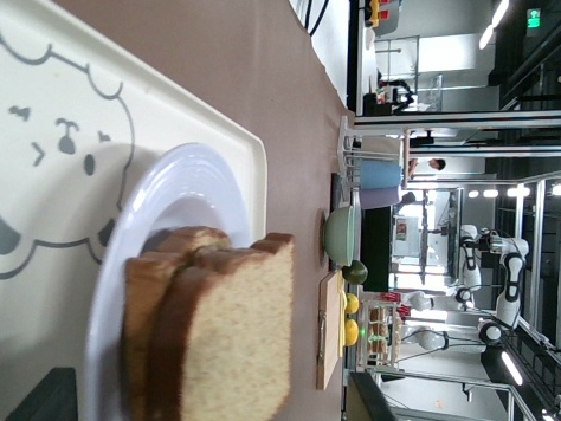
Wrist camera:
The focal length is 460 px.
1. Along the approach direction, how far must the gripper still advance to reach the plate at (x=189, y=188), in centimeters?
~12.4 centimeters
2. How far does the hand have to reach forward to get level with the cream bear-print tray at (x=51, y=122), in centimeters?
~4.8 centimeters
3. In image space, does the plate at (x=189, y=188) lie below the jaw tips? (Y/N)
N
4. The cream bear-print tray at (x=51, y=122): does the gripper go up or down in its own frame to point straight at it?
up
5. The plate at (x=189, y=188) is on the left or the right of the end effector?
left
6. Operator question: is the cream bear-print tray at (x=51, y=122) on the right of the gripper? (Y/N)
N
